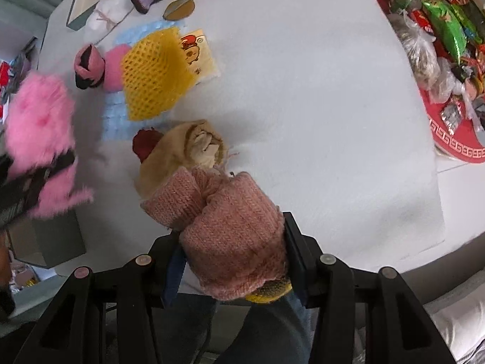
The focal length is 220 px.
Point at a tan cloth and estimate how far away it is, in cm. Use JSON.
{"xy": [191, 144], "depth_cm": 22.7}
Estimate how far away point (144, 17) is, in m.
0.289
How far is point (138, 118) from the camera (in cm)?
26.2
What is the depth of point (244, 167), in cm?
25.4
